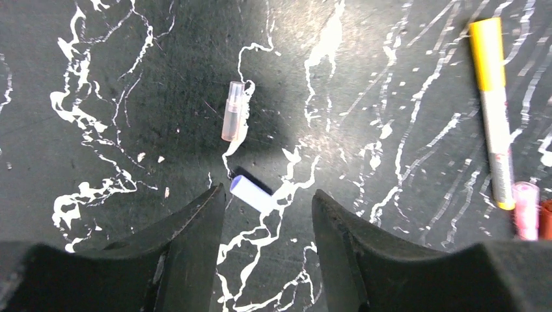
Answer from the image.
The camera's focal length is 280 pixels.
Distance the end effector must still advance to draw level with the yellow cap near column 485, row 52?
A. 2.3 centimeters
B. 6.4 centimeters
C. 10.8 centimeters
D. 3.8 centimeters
B. 6.4 centimeters
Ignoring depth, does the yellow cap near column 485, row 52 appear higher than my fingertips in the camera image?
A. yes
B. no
A. yes
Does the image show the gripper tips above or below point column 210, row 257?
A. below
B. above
B. above
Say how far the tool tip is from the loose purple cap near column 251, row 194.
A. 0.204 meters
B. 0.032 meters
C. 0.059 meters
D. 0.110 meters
B. 0.032 meters
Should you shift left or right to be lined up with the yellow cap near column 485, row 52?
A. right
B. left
A. right
